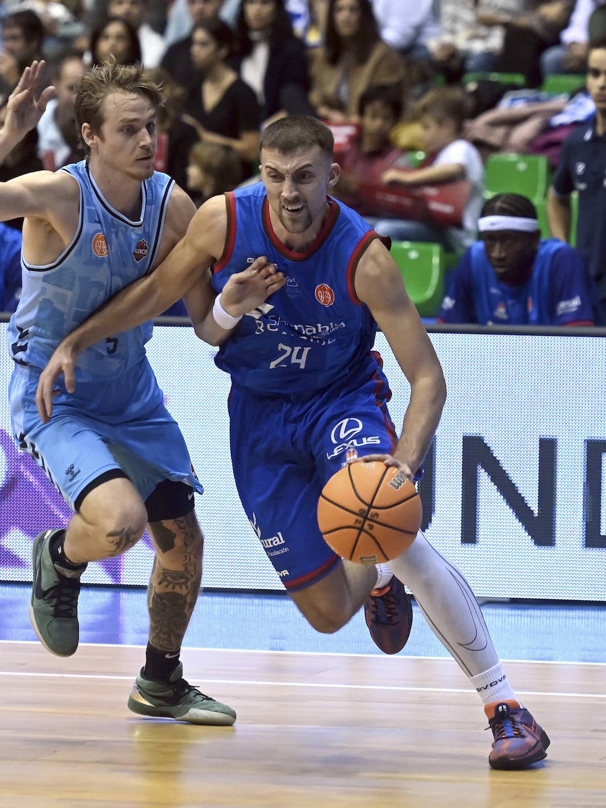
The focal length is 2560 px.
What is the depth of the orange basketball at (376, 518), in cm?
699.8
